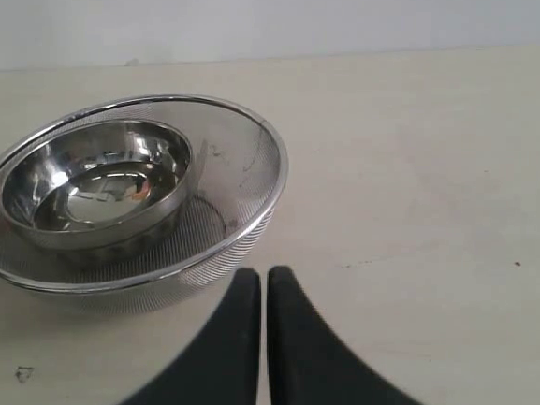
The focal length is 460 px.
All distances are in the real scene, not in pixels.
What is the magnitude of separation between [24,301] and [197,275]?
0.156m

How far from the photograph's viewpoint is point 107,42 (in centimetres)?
64.6

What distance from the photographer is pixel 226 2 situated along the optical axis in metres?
0.604

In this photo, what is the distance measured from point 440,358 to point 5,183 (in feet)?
1.040

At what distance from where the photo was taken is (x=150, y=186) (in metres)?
0.365

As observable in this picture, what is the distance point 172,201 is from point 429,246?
19.5 cm

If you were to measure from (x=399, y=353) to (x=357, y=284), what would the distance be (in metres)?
0.056

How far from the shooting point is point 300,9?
60.8cm

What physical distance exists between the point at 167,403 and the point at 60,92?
0.635 meters

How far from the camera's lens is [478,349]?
291 millimetres

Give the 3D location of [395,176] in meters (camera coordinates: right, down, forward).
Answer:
(0.116, -0.024, 0.427)

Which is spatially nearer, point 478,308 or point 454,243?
point 478,308

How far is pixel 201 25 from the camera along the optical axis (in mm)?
625

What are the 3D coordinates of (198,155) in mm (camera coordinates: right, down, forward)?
(-65, -43, 417)

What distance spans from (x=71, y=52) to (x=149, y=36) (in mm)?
120

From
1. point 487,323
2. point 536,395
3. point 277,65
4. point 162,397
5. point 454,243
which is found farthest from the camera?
point 277,65

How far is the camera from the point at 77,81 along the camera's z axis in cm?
63.6

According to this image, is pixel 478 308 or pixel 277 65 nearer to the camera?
pixel 478 308

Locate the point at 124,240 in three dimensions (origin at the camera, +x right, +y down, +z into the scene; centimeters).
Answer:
(-9.5, 2.5, 30.3)

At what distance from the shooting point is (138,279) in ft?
0.815

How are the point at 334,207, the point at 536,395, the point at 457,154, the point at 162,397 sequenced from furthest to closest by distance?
1. the point at 457,154
2. the point at 334,207
3. the point at 536,395
4. the point at 162,397

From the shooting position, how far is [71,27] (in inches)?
24.85

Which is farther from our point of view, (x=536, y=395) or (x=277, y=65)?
(x=277, y=65)
